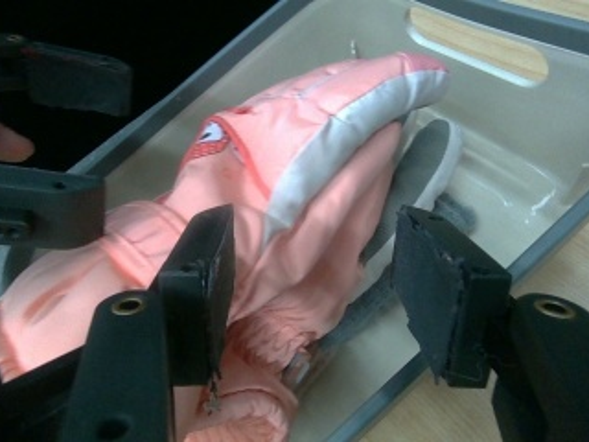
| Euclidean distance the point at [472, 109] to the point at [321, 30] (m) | 0.106 |
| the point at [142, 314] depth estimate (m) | 0.064 |
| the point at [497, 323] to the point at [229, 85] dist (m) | 0.211 |
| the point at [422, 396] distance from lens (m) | 0.196 |
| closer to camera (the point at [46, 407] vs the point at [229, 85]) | point at [46, 407] |
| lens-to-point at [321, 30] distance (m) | 0.258 |
